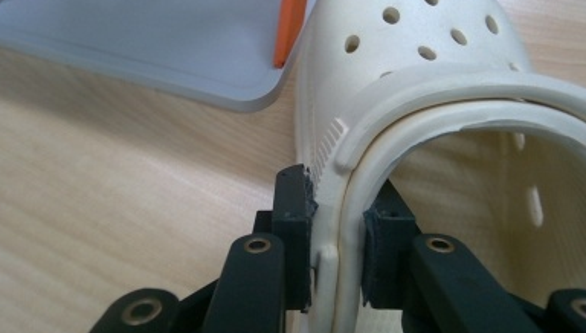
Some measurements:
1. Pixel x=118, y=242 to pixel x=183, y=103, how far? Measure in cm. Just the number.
9
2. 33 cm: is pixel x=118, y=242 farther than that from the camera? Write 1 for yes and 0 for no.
0
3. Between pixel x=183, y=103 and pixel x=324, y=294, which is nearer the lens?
pixel x=324, y=294
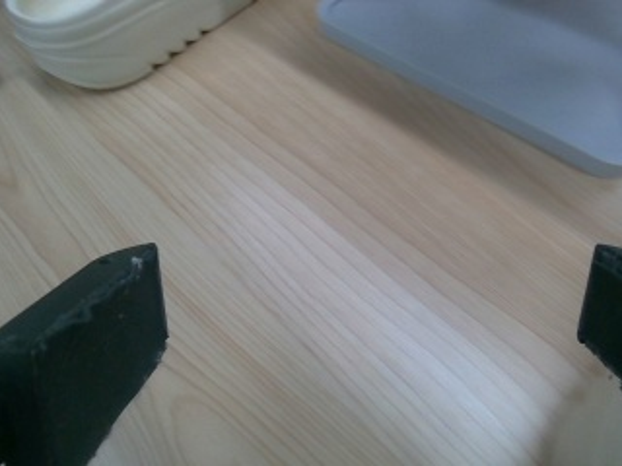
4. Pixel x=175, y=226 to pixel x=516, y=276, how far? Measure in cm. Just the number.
18
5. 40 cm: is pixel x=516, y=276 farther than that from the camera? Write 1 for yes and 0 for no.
0
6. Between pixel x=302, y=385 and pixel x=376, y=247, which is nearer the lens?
pixel x=302, y=385
